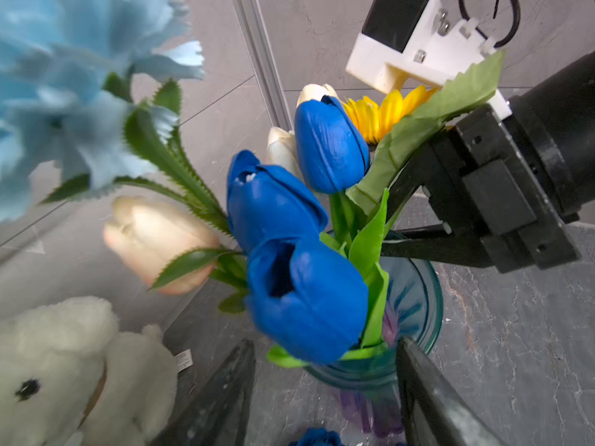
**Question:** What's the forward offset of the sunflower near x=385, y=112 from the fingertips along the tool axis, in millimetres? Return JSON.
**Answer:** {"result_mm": 85}

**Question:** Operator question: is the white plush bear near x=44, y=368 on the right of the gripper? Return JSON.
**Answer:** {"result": false}

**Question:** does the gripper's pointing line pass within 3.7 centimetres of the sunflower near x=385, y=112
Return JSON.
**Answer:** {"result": false}

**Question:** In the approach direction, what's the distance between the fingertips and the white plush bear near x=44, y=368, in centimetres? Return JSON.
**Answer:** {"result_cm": 7.3}

